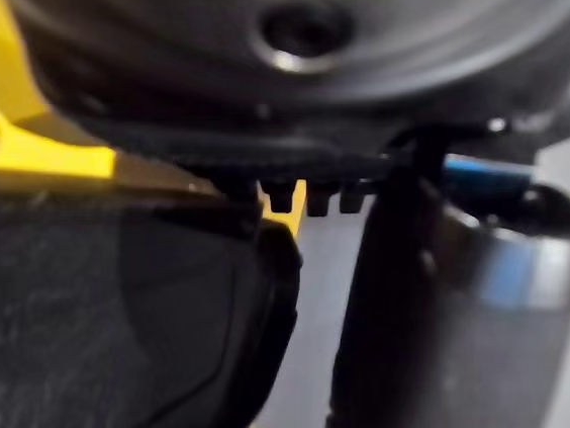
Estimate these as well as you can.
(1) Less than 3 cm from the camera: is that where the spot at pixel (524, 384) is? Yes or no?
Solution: no
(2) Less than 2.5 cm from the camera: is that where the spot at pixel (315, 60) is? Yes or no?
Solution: no
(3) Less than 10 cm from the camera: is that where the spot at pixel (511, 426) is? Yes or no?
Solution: yes
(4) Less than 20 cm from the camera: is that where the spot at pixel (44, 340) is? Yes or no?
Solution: yes
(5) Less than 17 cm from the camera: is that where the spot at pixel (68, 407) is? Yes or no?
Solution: yes
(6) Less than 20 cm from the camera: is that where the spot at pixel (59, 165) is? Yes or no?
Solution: yes
